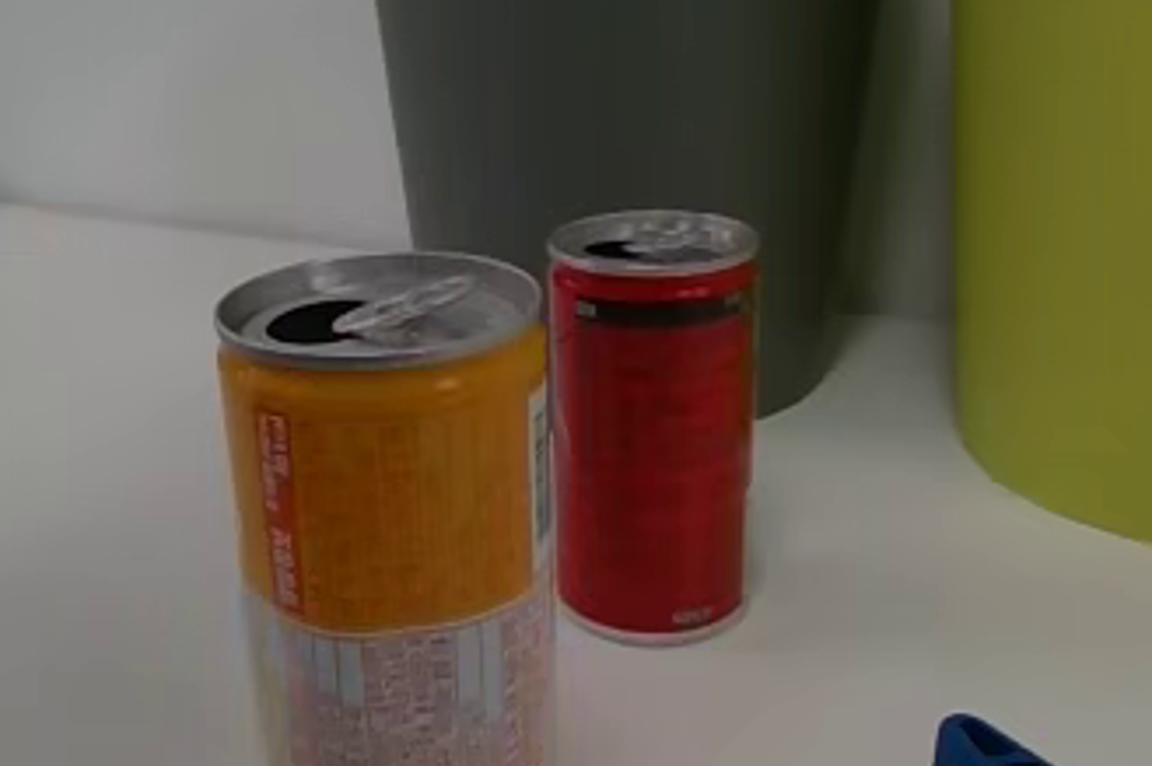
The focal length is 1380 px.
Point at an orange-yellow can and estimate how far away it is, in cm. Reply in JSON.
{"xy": [386, 459], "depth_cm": 20.2}
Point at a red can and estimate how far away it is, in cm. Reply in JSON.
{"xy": [656, 344], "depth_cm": 33.2}
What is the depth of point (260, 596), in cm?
22.1
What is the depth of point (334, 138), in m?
0.738
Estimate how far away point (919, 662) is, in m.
0.350
